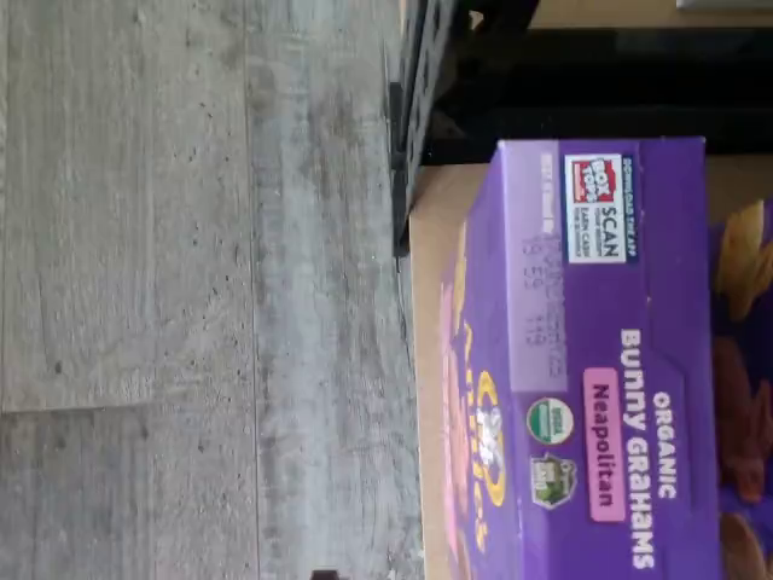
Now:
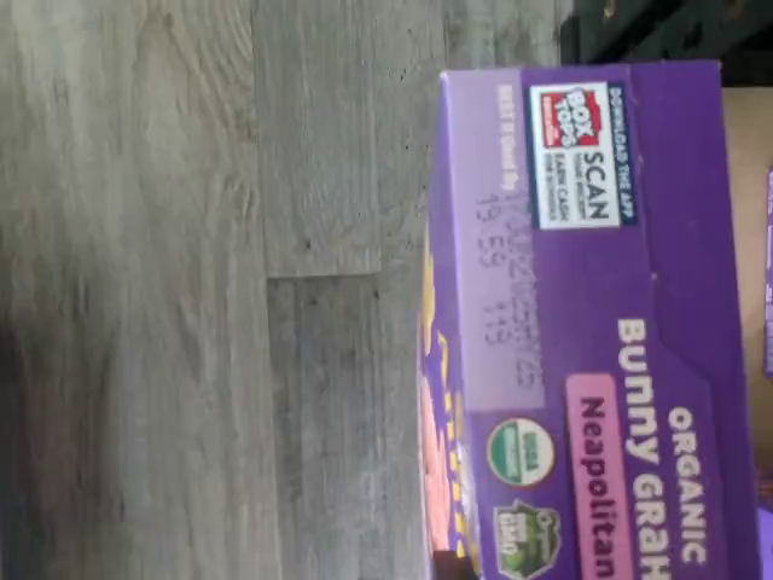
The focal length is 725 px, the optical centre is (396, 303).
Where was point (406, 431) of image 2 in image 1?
out of view
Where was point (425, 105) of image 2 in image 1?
[220, 192]
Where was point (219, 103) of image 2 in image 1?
out of view
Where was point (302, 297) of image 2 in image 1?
[46, 437]
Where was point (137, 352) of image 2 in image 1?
out of view
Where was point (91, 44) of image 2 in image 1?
out of view
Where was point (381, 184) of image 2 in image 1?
[158, 289]
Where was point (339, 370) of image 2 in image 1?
[90, 535]
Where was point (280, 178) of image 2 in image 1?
[28, 282]
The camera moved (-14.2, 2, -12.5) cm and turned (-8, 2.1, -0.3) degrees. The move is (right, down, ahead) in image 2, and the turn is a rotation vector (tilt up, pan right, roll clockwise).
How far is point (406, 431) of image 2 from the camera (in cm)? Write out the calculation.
In image 1: out of view, so can't triangulate
Depth ≈ 54.2 cm
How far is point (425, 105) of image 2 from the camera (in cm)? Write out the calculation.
In image 1: (220, 192)
Lens distortion: small
Corrected for the turn = (220, 192) rotated by (8, -2.1, 0.3) degrees = (186, 83)
Shift in x = 186 − 425 = -239 px
Pixels from centre = 186 − 396 = -210 px
Depth = (focal length × move right − pixels from centre × move ahead) / shift = (725 × (-14.2) − (-210) × (-12.5)) / (-239) = (-10295 − 2625) / (-239) = -12920 / (-239) = 54.1 cm
